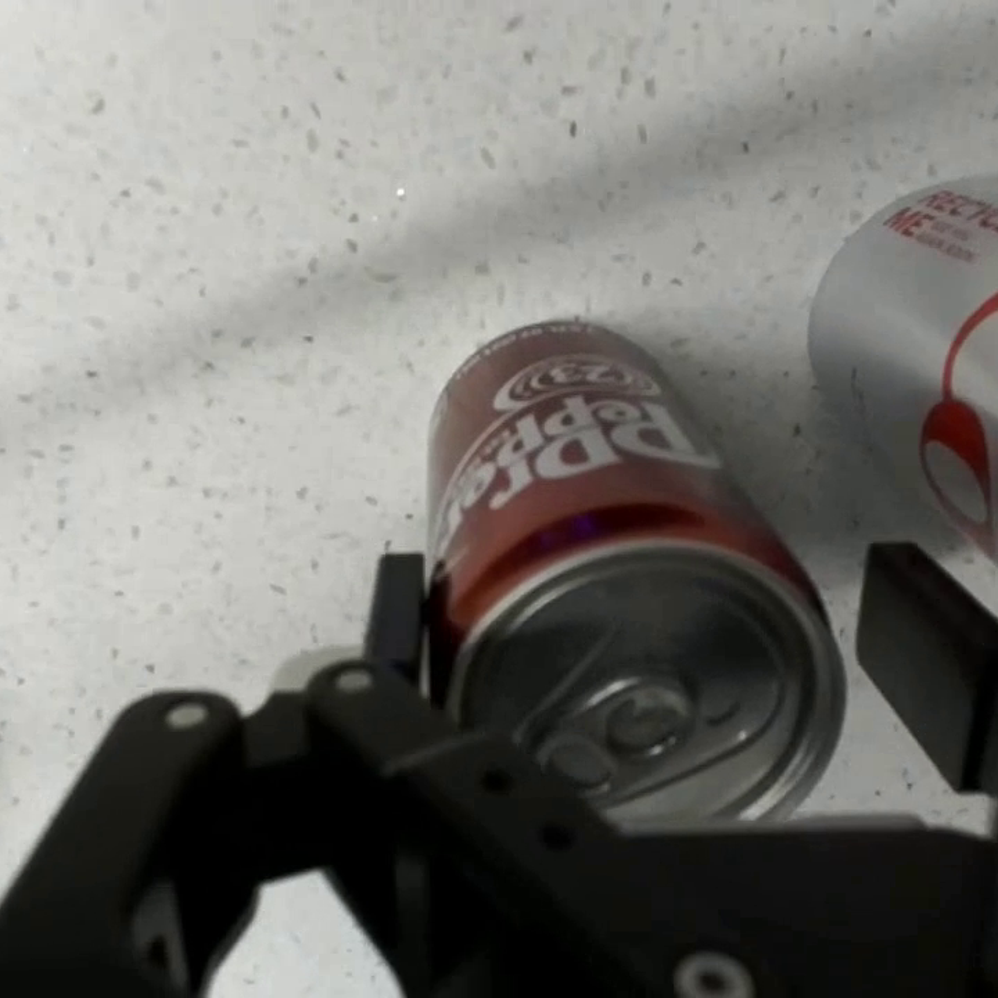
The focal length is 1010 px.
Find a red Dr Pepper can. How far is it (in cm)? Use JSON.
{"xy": [634, 639], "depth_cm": 13.5}
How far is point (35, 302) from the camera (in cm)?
21.3
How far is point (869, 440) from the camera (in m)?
0.20
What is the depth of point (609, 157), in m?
0.20
